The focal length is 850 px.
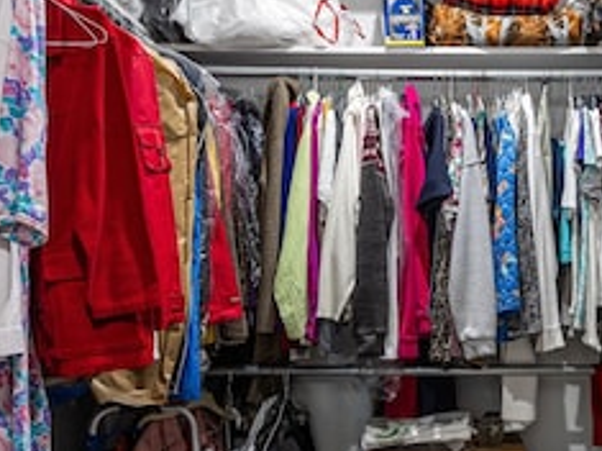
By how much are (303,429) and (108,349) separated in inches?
52.5

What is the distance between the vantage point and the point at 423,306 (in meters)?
2.54

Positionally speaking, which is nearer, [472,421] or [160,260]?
[160,260]

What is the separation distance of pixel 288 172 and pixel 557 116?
1.04 m

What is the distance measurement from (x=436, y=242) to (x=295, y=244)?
1.41 ft

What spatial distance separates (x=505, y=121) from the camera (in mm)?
2600

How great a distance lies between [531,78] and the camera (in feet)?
9.57

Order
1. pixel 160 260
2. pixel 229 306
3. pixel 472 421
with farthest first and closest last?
pixel 472 421 → pixel 229 306 → pixel 160 260

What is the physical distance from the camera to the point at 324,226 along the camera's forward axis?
2641 mm

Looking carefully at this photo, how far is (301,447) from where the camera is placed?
2897 mm

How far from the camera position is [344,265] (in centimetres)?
257

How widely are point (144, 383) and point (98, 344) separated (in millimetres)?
236

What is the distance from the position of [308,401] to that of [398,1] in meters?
1.44

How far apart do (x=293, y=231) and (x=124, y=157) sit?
86 cm

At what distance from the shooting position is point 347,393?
10.2 ft

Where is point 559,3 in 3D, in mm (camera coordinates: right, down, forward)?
(880, -752, 2832)

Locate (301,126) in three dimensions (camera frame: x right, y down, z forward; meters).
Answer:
(0.01, -0.30, 2.71)

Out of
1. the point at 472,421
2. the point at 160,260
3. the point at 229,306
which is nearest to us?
the point at 160,260

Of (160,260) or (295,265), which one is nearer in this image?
(160,260)

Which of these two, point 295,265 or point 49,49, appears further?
point 295,265

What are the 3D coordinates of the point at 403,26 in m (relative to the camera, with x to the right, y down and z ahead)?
(0.34, -0.64, 2.79)

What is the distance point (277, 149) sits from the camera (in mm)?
2691

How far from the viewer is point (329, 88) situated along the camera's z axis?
3.06 m
